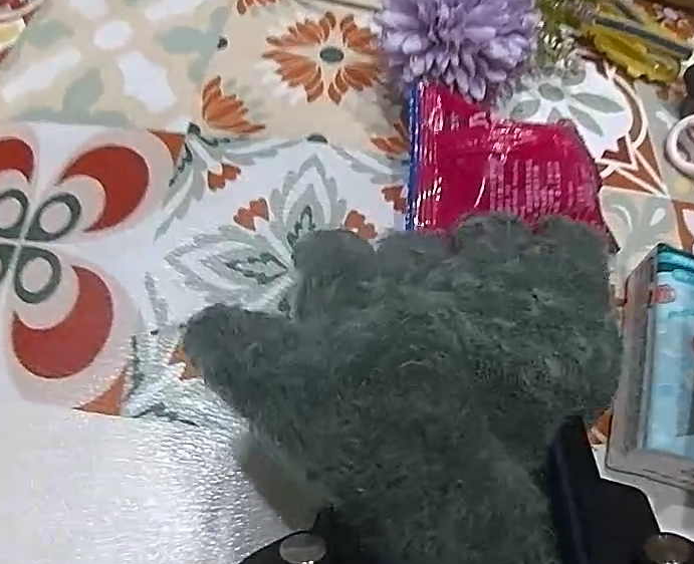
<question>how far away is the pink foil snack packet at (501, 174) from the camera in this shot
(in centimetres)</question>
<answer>About 17.9 centimetres from the camera.</answer>
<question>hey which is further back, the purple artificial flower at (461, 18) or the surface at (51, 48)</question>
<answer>The surface at (51, 48) sits farther back.</answer>
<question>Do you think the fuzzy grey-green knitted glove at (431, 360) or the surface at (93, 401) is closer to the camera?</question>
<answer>Should be the fuzzy grey-green knitted glove at (431, 360).</answer>
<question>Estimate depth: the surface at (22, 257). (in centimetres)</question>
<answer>About 17.6 centimetres.</answer>
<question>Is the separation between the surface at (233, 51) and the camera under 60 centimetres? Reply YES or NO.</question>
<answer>YES.</answer>
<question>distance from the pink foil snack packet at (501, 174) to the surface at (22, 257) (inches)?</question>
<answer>About 6.0 inches apart.</answer>
